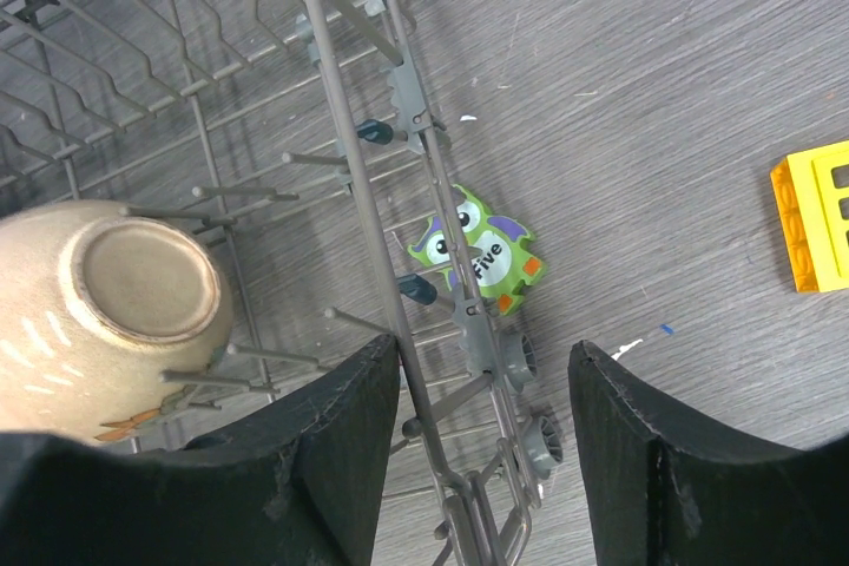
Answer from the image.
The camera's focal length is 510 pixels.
Figure out the distance from the fingertips to the green owl toy at (x=508, y=270). Answer in millimetres.
=> 130mm
Determine whether the beige bowl at (x=116, y=297) is positioned to the right of the gripper in the frame. Return a boolean.
=> false
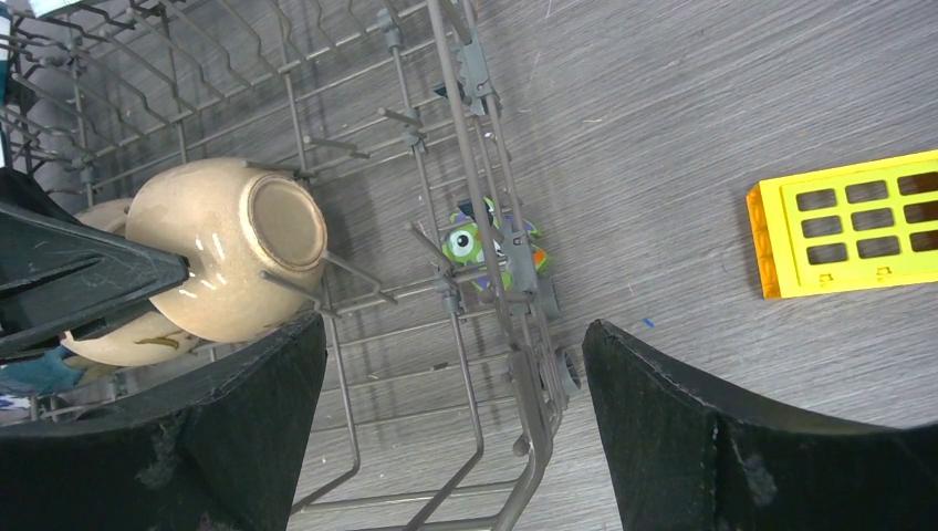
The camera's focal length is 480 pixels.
Figure out the distance from the fingertips to the beige bowl at (x=222, y=212). Answer in millimetres.
=> 174mm
Determine whether the yellow block at (x=845, y=220) is positioned to the right of the gripper in the frame. Return a boolean.
=> true
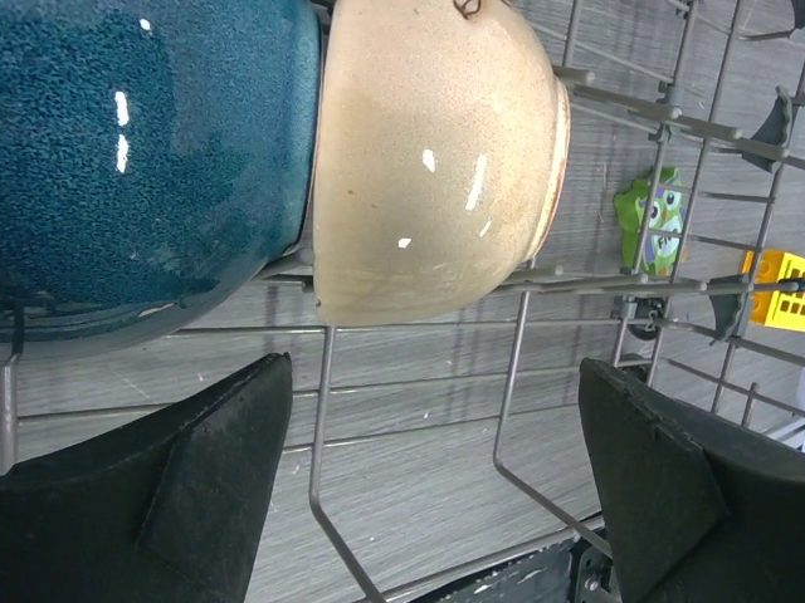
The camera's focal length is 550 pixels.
Figure out the distance from the fingertips to the beige ceramic bowl at (x=444, y=99). Answer in millimetres.
=> 70mm
Determine whether the yellow block at (x=785, y=310) is positioned to the right of the gripper in the frame. Return a boolean.
=> true
